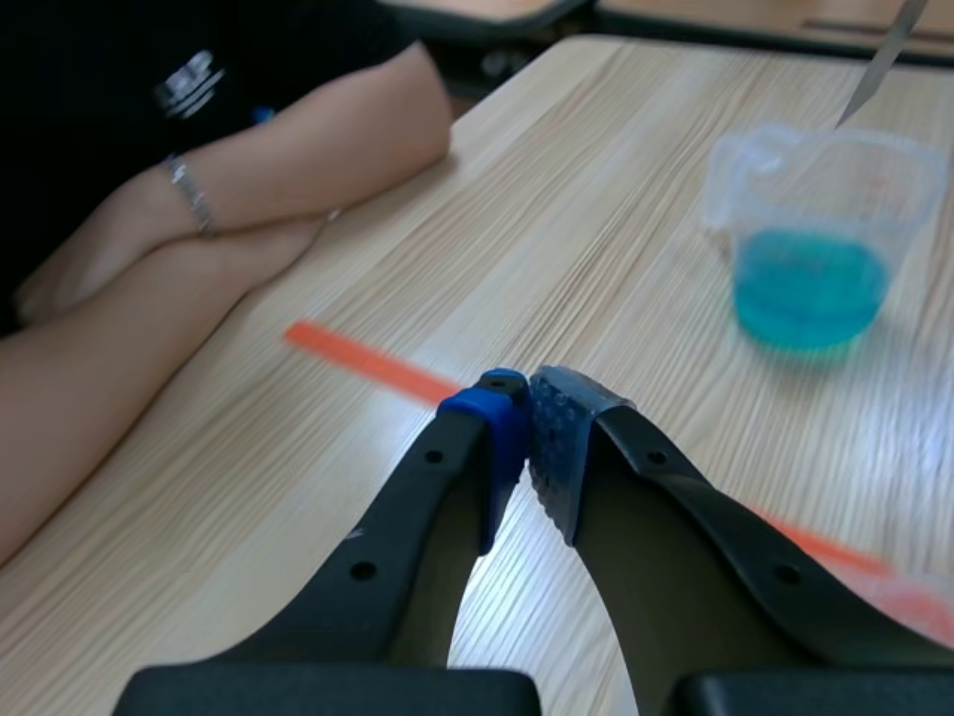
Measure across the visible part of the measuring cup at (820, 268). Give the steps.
Real size ~ 11.6 cm
Edges: (815, 347), (829, 131)
Size in pixels = sqrt((829 - 815)**2 + (347 - 131)**2) = 216 px
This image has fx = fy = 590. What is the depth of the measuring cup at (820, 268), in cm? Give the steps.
Distance from the camera = focal length * real size / size in pixels = 590 * 11.6 / 216 = 31.7 cm
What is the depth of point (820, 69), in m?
0.570
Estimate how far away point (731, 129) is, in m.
0.505
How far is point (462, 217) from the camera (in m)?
0.450
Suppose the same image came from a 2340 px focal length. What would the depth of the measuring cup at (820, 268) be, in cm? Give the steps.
Distance from the camera = focal length * real size / size in pixels = 2340 * 11.6 / 216 = 125.7 cm
